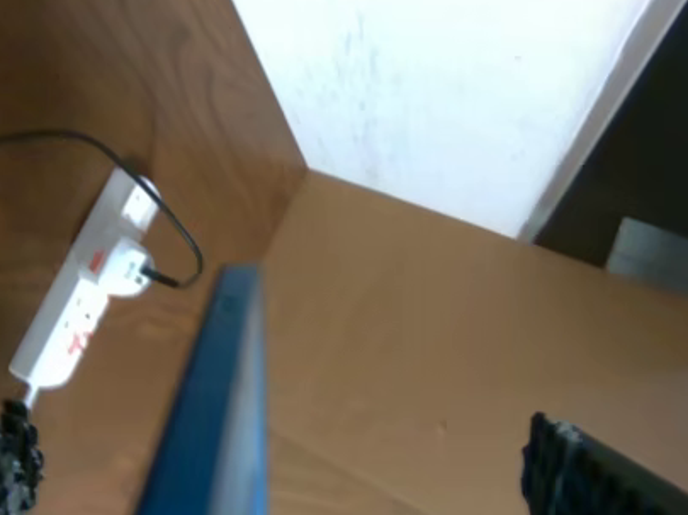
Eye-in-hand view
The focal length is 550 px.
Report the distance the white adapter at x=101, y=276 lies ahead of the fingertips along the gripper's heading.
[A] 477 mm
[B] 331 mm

B

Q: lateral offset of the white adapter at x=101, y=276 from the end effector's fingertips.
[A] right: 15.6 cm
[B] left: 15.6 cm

B

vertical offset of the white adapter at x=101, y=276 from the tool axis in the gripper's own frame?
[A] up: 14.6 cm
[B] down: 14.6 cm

B

